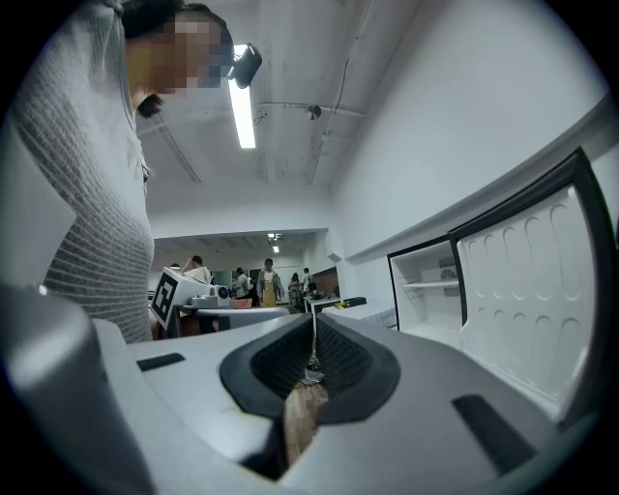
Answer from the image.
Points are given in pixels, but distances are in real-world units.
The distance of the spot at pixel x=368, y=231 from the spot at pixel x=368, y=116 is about 4.7 ft.
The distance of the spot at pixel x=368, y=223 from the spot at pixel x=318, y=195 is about 4.4 ft.
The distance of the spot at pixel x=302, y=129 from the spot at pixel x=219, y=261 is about 14.2 ft.
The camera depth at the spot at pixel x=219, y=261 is 13.7 ft.
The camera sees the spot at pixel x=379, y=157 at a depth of 4.5 ft.
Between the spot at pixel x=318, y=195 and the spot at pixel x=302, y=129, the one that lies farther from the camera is the spot at pixel x=318, y=195.
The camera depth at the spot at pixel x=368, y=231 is 5.7 ft.
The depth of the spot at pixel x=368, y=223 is 5.6 ft.
